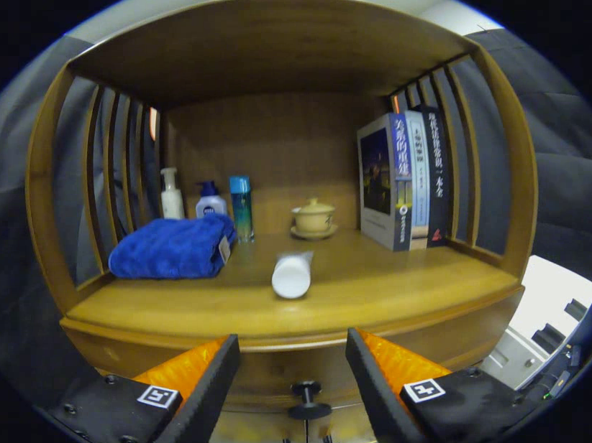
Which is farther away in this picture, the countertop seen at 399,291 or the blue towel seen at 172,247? The blue towel, I'd say.
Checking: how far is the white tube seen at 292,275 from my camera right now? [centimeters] It's 24.6 centimeters away.
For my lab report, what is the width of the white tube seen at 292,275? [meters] 0.041 meters, roughly.
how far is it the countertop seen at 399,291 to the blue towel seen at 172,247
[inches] Around 12.0 inches, point to point.
